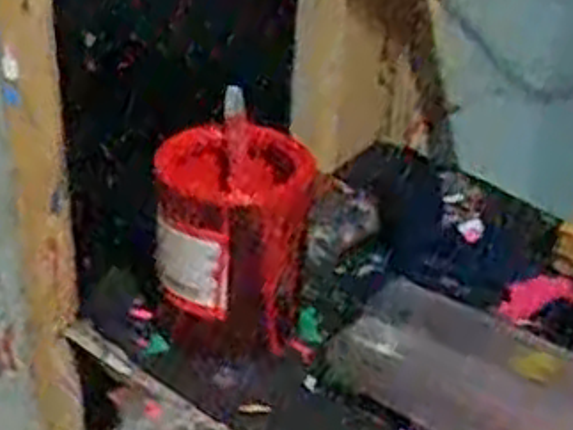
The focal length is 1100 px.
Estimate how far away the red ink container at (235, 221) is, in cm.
79.0
